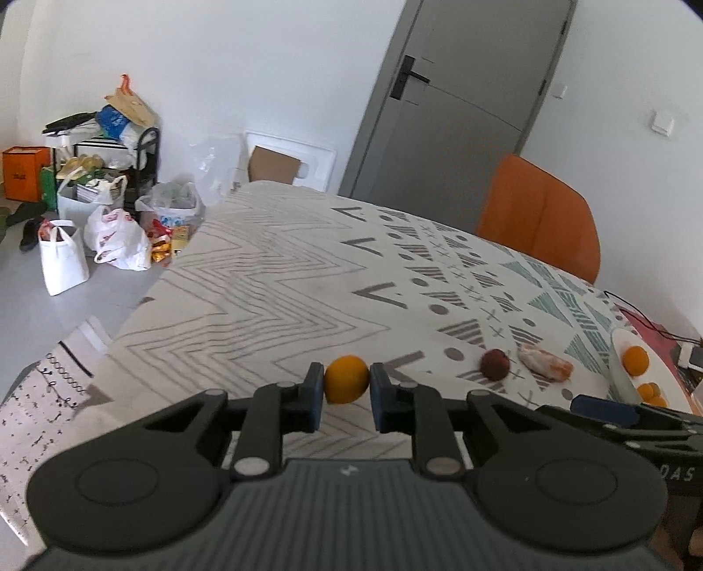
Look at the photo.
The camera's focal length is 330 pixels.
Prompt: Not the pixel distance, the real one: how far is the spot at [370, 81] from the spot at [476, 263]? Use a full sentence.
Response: distance from the spot at [370, 81] to the spot at [476, 263] is roughly 1.32 meters

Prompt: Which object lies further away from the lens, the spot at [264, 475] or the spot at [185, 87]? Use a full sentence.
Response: Ranking the spot at [264, 475] and the spot at [185, 87] by depth, the farther comes out as the spot at [185, 87].

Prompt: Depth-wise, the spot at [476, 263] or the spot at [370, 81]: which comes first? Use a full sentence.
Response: In the comparison between the spot at [476, 263] and the spot at [370, 81], the closer to the camera is the spot at [476, 263].

